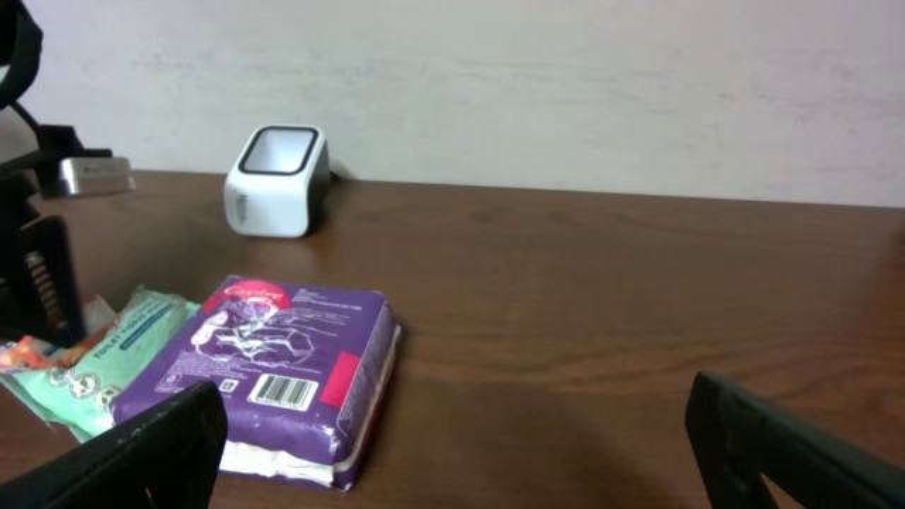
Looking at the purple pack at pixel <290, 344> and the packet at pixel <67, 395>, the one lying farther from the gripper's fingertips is the packet.
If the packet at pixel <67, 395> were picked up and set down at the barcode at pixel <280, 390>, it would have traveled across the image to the right.
